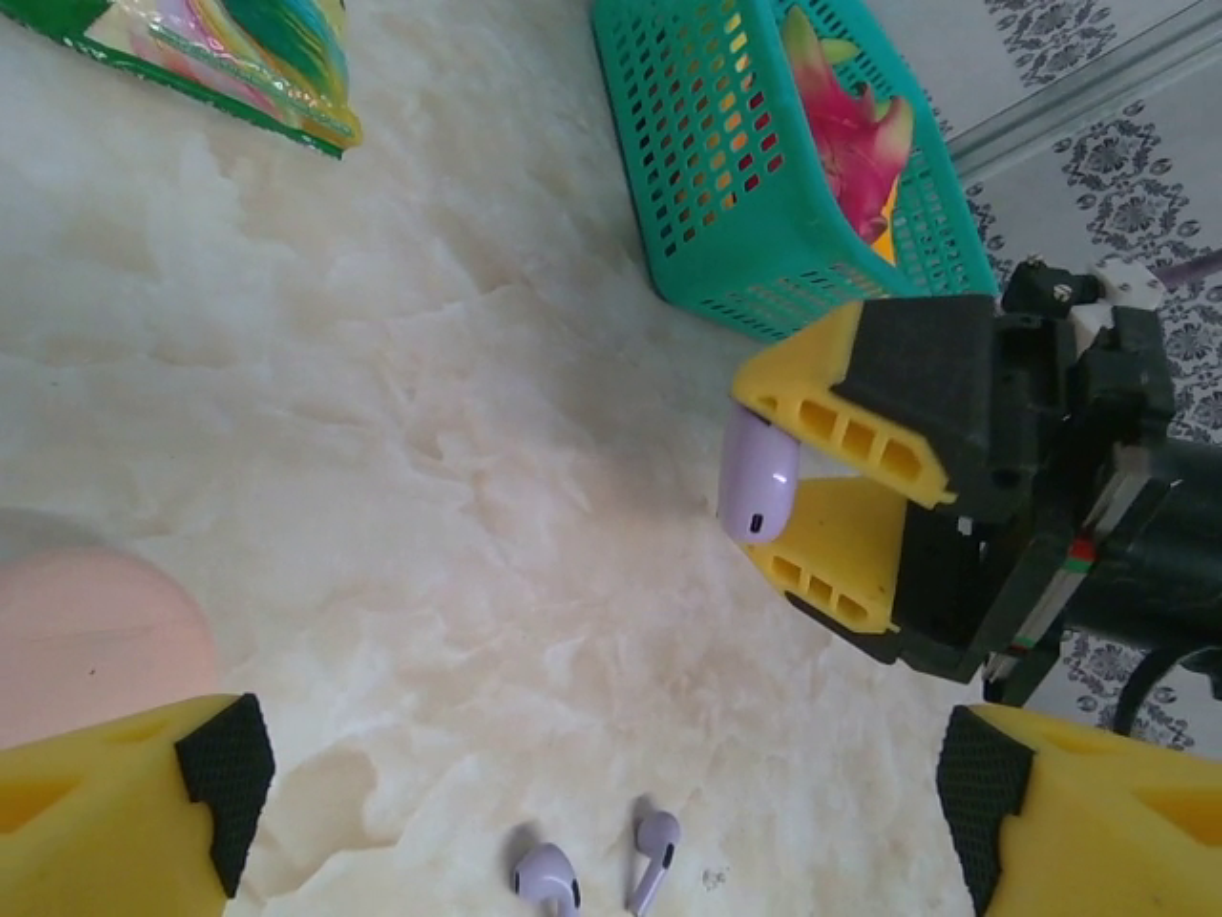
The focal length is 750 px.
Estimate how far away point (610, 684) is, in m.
0.267
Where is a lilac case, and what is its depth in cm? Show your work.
Location: (757, 476)
Endpoints: (749, 541), (766, 423)
Span in the image = sqrt((766 - 749)^2 + (541 - 423)^2) = 119 px
Real span: about 3.4 cm
Distance = focal length * real span / span in the image = 750 * 3.4 / 119 = 21.4 cm
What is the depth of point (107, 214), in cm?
18.5
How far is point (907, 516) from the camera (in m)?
0.236
